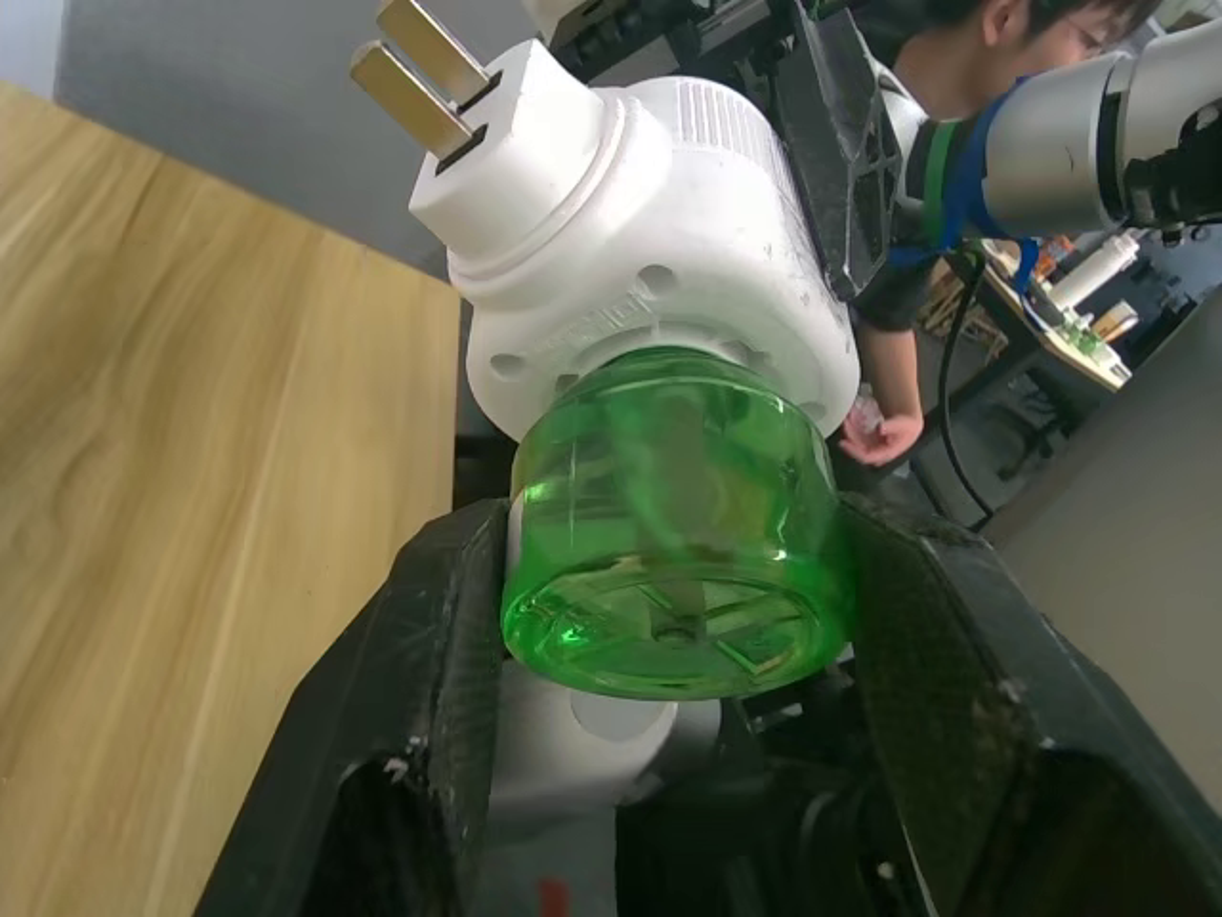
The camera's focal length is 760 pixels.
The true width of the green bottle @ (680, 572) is 0.039 m.
